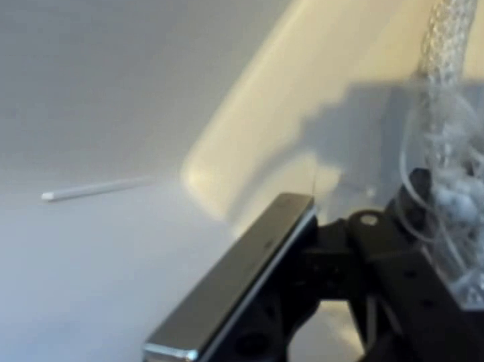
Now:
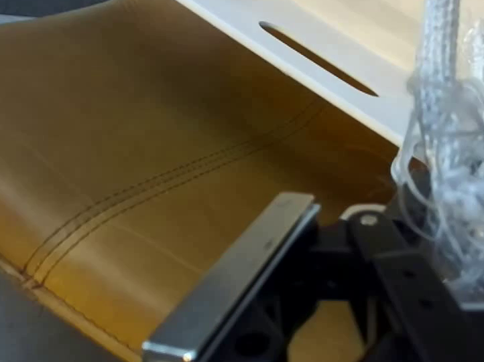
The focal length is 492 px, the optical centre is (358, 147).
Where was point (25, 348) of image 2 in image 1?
out of view
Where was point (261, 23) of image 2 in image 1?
out of view
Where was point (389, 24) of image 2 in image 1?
hidden
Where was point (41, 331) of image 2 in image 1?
out of view
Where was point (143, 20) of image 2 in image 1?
out of view
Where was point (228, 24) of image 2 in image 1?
out of view
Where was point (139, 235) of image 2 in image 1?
out of view
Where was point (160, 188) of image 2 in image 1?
out of view
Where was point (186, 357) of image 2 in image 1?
on the gripper
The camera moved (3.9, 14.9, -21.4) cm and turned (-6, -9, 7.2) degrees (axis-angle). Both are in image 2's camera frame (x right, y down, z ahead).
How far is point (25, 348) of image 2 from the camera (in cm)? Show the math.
Same point in image 1: out of view, so can't triangulate
Estimated depth ≈ 34.5 cm
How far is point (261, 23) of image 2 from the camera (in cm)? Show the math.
Same point in image 1: out of view, so can't triangulate
Estimated depth ≈ 34.7 cm
